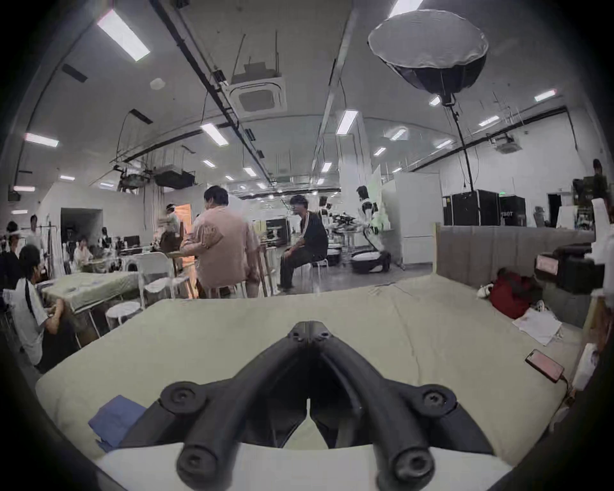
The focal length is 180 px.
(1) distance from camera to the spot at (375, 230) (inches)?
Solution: 123.2 in
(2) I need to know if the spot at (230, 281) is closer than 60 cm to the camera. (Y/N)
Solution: N
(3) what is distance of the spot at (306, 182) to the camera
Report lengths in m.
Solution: 8.255 m
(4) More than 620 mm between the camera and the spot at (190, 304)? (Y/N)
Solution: Y
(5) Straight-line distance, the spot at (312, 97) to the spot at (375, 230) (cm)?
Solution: 458.4 cm
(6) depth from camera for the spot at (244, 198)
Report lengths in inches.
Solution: 309.8 in
